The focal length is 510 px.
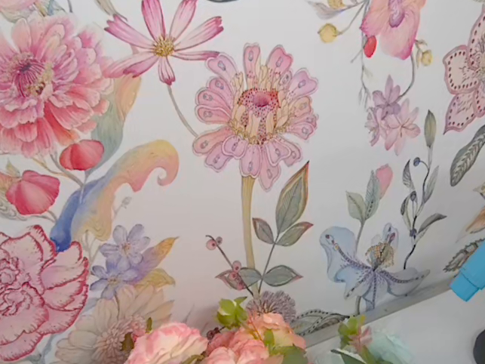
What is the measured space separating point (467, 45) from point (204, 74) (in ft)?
1.207

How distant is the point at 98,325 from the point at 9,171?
0.179 m

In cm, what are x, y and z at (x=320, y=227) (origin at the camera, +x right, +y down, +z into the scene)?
(9.9, 5.5, 63.4)

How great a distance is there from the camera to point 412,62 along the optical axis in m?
0.621

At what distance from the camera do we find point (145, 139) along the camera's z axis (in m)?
0.490

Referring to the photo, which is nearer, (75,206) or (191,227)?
(75,206)

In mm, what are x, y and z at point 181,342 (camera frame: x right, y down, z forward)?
(-49, 121, 403)

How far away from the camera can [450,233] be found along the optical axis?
2.521 ft

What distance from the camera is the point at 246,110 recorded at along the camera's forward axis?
53.2 centimetres

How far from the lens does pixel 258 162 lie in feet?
1.828

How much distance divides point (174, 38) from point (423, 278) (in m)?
0.527

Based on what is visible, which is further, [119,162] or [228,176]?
[228,176]

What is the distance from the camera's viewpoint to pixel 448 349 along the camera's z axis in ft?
2.059

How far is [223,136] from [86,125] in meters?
0.138

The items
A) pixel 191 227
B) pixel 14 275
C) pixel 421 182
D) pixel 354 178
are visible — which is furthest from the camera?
pixel 421 182

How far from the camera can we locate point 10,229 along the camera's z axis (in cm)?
45.6

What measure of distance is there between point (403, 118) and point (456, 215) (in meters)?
0.211

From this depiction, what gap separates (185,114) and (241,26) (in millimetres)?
96

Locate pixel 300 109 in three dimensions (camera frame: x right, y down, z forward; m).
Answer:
(0.064, -0.073, 0.563)

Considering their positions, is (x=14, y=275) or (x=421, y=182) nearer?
(x=14, y=275)

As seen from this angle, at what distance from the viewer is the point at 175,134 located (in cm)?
50.2

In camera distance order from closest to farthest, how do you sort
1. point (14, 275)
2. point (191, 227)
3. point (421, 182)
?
point (14, 275) → point (191, 227) → point (421, 182)

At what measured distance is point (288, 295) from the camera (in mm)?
645
